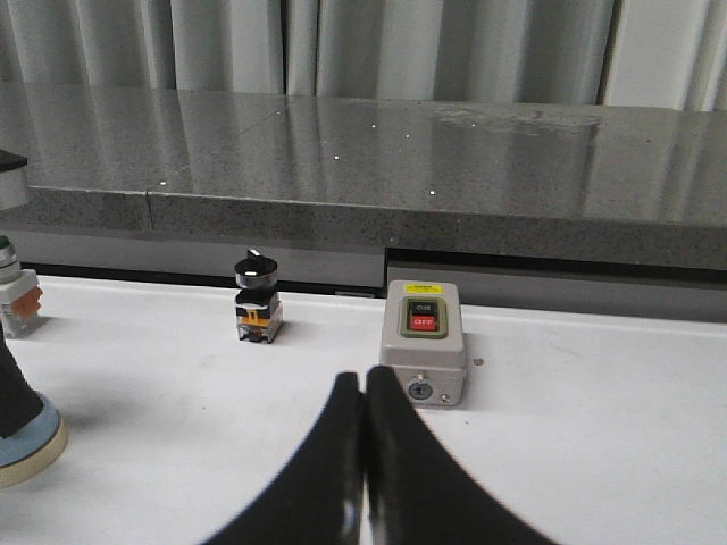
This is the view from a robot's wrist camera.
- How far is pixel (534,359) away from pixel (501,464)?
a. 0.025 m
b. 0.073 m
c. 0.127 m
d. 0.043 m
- c.
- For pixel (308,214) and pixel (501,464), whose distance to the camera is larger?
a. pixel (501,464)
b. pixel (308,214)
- b.
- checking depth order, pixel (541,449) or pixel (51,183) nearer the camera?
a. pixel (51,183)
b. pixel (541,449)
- b.
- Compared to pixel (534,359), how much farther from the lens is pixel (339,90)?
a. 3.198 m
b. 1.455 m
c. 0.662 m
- c.
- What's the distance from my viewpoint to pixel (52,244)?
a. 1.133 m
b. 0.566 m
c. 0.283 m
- b.
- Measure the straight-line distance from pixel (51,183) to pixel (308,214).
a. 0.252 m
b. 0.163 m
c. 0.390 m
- a.
